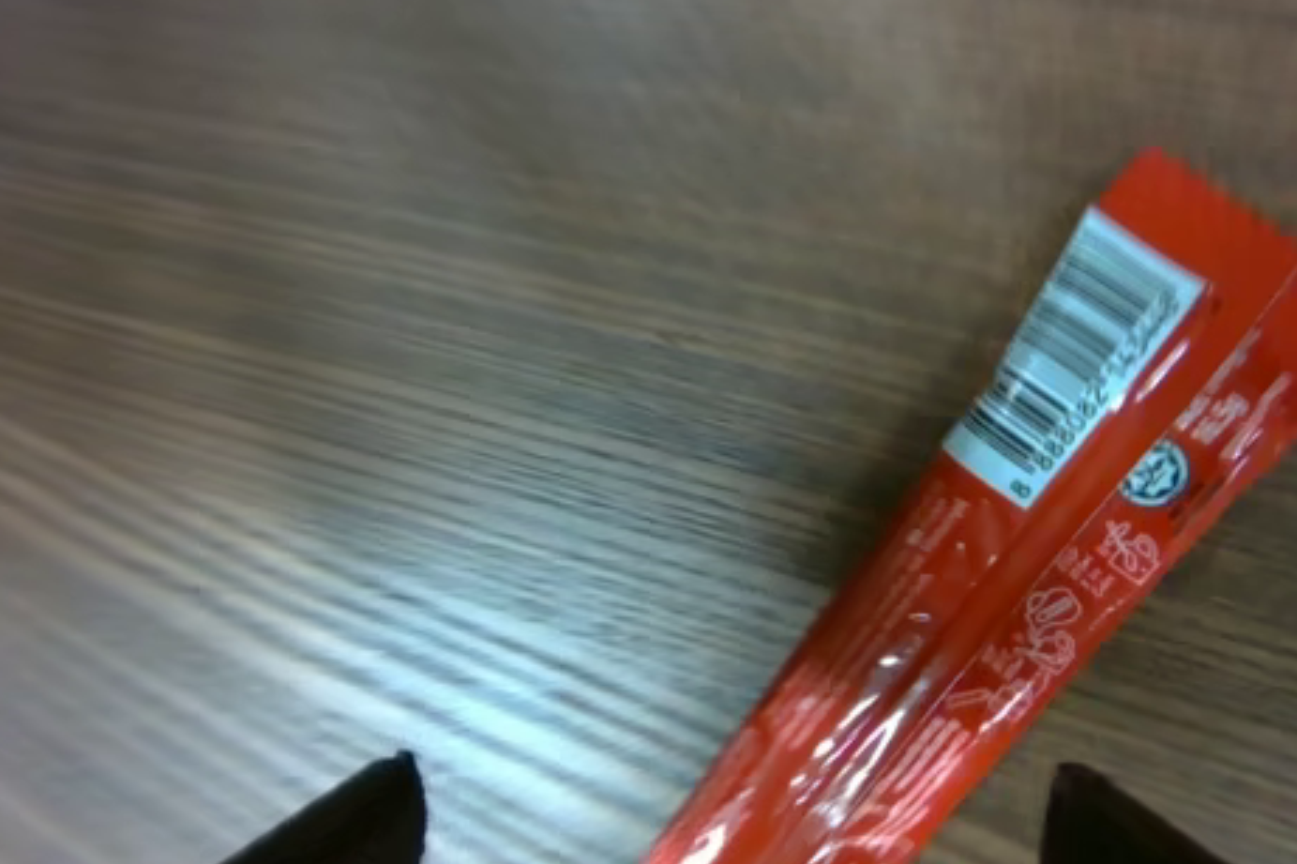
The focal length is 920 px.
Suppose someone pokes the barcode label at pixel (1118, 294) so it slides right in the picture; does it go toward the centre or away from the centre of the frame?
Away from the centre
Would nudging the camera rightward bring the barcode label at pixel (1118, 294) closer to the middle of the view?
Yes
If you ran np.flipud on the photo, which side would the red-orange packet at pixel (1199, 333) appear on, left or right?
Right
